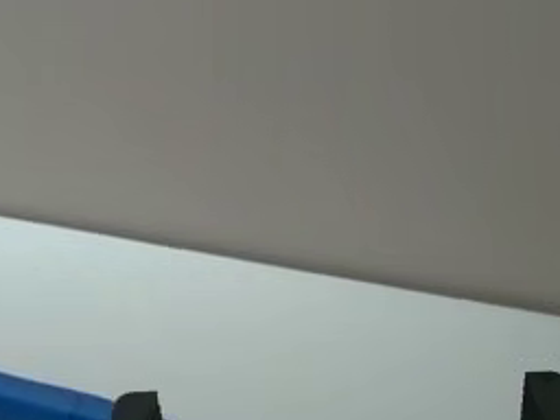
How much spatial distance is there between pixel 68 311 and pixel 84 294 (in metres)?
0.022

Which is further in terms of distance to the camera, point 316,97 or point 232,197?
point 232,197

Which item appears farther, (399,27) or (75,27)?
(75,27)

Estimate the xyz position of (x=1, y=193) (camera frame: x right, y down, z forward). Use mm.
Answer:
(-225, -13, 707)

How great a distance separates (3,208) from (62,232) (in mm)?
69

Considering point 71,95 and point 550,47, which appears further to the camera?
point 71,95

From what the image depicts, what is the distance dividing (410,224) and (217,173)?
5.69 inches

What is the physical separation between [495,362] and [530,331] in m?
0.043

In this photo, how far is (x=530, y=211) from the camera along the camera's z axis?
561mm

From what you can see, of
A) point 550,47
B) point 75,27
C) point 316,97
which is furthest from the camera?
point 75,27

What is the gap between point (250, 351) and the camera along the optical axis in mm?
548

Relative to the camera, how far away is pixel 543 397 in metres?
0.158

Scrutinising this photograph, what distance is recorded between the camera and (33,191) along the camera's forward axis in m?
0.695

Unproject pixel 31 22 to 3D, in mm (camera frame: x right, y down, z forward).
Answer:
(-179, -136, 629)

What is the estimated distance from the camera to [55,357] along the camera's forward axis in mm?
543

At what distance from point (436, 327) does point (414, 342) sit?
2.3 cm

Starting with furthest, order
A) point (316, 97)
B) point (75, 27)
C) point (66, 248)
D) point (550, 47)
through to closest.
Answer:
point (66, 248), point (75, 27), point (316, 97), point (550, 47)

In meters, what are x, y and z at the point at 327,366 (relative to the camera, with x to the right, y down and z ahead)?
(0.030, 0.096, 0.534)

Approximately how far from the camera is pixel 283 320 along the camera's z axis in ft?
1.890

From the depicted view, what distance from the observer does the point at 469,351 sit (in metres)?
0.545

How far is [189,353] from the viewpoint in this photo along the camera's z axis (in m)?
0.546

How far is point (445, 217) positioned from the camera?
58.4 cm

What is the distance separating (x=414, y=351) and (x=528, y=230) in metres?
0.112
